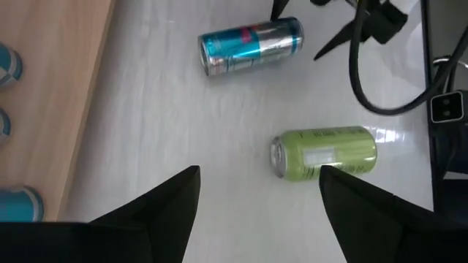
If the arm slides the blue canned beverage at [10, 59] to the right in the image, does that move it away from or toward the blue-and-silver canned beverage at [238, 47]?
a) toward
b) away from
a)
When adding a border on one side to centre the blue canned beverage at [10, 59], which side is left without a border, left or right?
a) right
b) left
a)
